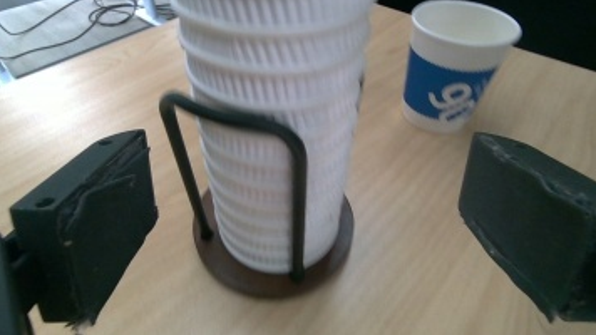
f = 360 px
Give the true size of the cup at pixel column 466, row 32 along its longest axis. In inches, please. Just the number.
4.3

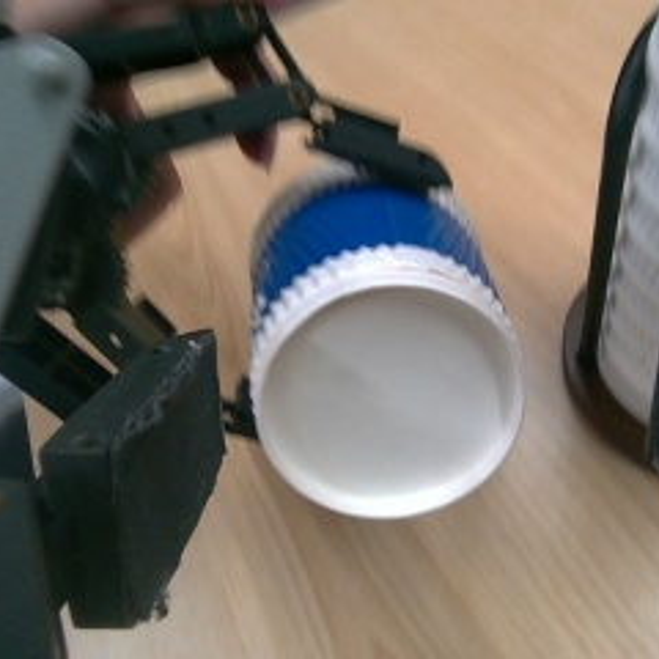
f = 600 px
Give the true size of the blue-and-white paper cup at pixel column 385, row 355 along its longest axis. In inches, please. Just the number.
3.3

